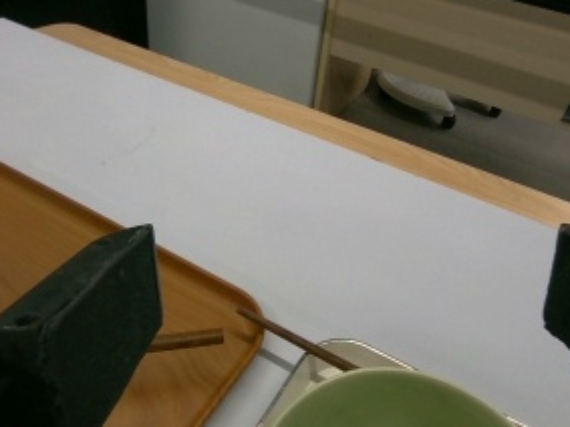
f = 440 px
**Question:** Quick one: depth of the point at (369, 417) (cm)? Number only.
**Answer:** 18.8

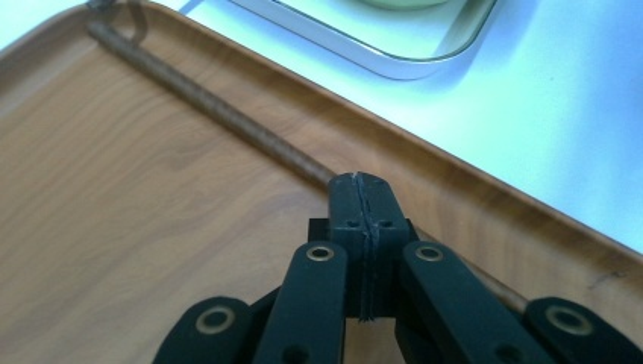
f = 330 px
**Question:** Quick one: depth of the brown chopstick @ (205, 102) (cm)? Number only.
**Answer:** 12.7

